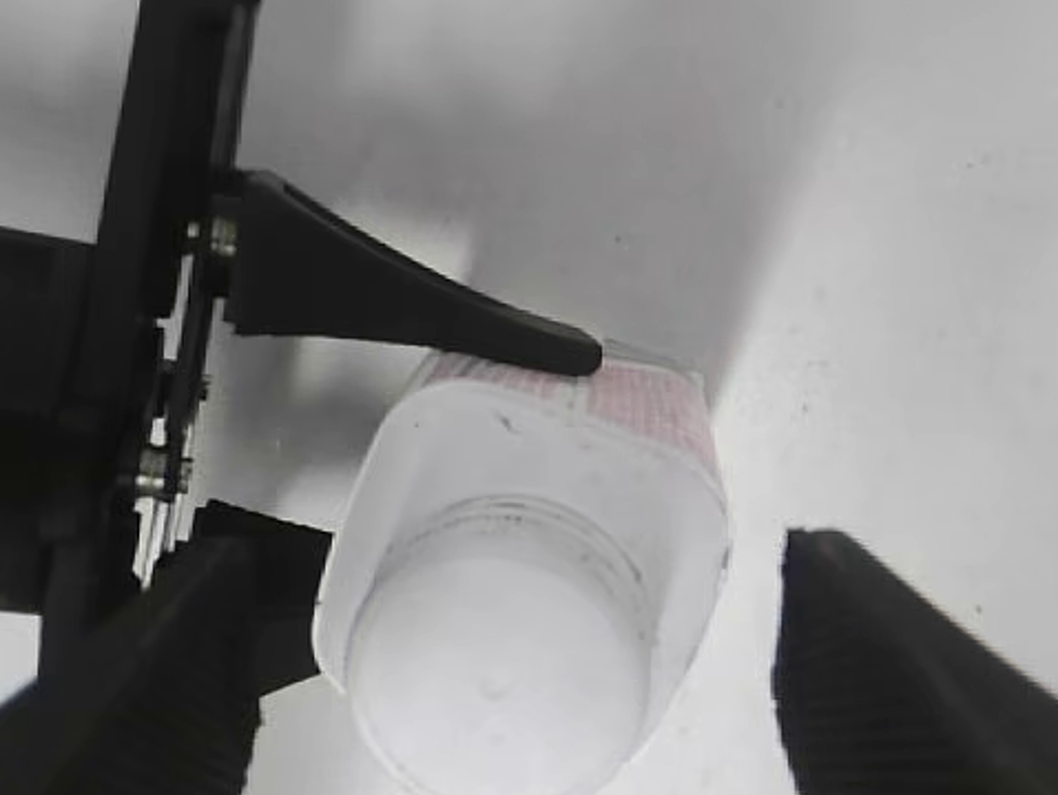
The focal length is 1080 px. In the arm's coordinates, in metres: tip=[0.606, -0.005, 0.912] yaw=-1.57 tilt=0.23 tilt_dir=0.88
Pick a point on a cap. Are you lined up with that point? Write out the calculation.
Cap: pixel (505, 658)
Spot straight below the gripper: (536, 564)
Offset right in the image ≈ -0.003 m
Offset up in the image ≈ -0.011 m
Image right, in the arm's axes = (cos(yaw), sin(yaw)) = (cos(-1.57), sin(-1.57)) = (0.001, -1.000)
Image up, in the arm's axes = (-sin(yaw), cos(yaw)) = (1.000, 0.001)
Move = offset right · image right + offset up · image up = -0.003 · (0.001, -1.000) + (-0.011) · (1.000, 0.001) = (-0.011, 0.003) m
Target = tip + move = (0.606, -0.005) + (-0.011, 0.003) = (0.595, -0.002) m
Distance to move = √((-0.011)² + 0.003²) = 0.011 m
Lined up (within 0.02 m)? 0.011 < 0.02, so yes
